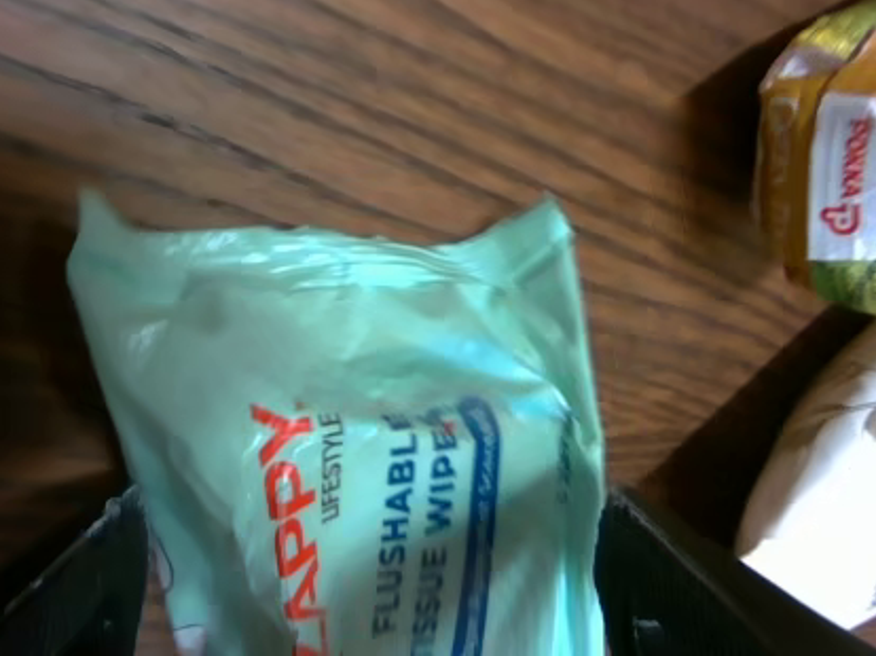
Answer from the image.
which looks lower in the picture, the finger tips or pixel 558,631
pixel 558,631

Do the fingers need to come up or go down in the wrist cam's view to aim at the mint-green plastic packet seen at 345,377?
up

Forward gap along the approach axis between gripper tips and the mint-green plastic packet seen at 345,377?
approximately 0.6 inches

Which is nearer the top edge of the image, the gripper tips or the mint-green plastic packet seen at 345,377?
the mint-green plastic packet seen at 345,377

